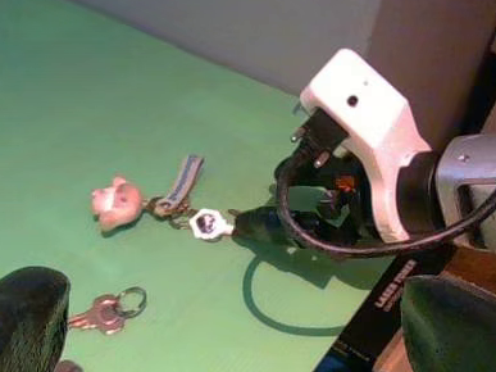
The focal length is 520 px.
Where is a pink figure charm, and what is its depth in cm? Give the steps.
Location: (117, 204)
Edges: (93, 213), (140, 192)
Size in pixels = √((140 - 93)² + (213 - 192)²) = 51 px
Real size ≈ 3.7 cm
Distance = focal length × real size / size in pixels = 520 × 3.7 / 51 = 37.7 cm
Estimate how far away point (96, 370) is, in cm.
30.7
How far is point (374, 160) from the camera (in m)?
0.265
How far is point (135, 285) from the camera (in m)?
0.349
